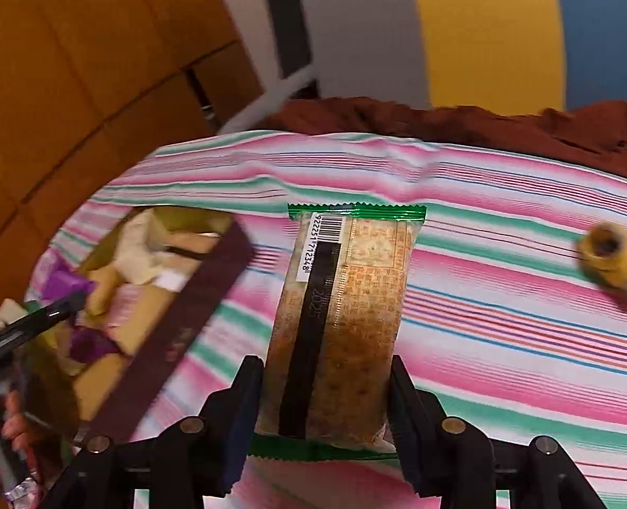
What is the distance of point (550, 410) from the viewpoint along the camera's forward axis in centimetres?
15.3

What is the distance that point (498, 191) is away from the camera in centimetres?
30.0

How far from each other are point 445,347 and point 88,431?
29.8 centimetres

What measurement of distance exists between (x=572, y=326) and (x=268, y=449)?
232 millimetres

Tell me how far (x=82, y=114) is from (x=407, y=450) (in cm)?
117.7

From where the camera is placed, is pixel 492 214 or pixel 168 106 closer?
pixel 492 214

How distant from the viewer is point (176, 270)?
0.336 meters

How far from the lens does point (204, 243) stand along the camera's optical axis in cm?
33.2

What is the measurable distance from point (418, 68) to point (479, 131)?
556 millimetres

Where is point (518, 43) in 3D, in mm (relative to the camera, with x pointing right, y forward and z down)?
(507, 563, -545)

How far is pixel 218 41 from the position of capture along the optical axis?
3.824ft

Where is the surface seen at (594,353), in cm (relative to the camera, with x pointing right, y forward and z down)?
(20.9, 16.4, 6.9)

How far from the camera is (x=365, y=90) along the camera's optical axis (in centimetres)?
91.7

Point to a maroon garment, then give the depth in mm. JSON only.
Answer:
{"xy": [533, 125], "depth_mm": 341}

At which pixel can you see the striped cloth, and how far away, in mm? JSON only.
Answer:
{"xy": [559, 356], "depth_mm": 174}

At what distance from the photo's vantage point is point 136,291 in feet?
1.114

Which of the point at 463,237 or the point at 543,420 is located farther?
the point at 463,237

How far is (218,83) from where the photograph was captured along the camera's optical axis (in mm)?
1230

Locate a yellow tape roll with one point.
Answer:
(608,259)

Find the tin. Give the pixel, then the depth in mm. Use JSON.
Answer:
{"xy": [175, 331], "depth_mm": 271}

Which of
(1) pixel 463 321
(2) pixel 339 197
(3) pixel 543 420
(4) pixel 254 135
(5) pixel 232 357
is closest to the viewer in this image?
(3) pixel 543 420
